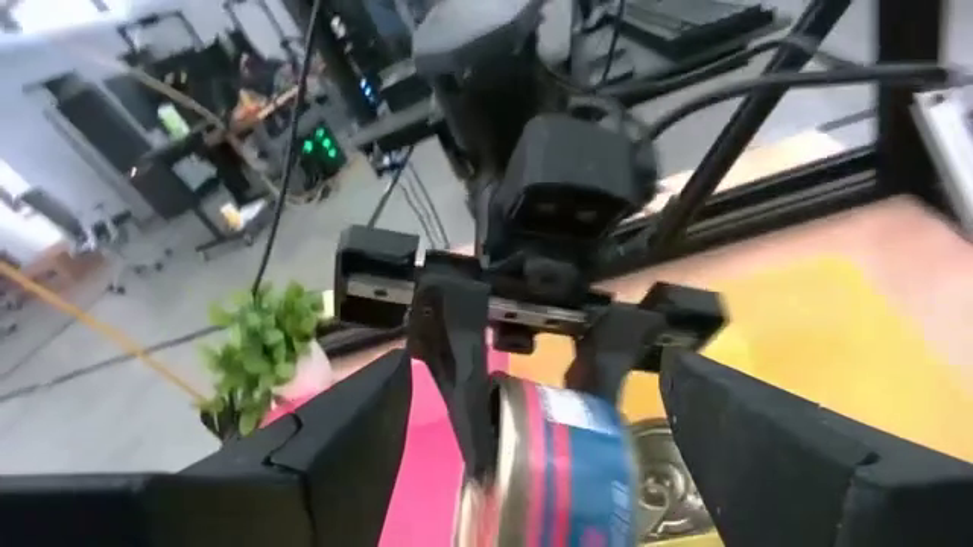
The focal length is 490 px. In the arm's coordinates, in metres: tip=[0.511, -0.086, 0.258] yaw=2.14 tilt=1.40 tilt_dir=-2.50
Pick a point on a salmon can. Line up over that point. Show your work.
Salmon can: at (555, 500)
Where the gripper would land: (614, 529)
Gap right in the picture ≈ -0.014 m
Gap up in the picture ≈ 0.006 m
Picture right, in the arm's axes = (cos(yaw), sin(yaw)) = (cos(2.14), sin(2.14)) = (-0.539, 0.842)
Picture up, in the arm's axes = (-sin(yaw), cos(yaw)) = (-0.842, -0.539)
Move = gap right * picture right + gap up * picture up = -0.014 * (-0.539, 0.842) + 0.006 * (-0.842, -0.539) = (0.002, -0.015) m
Goal = tip + move = (0.511, -0.086) + (0.002, -0.015) = (0.513, -0.101) m
Length of the move = sqrt(0.002^2 + (-0.015)^2) = 0.015 m
Already lined up (within 0.02 m)? 0.015 < 0.02, so yes
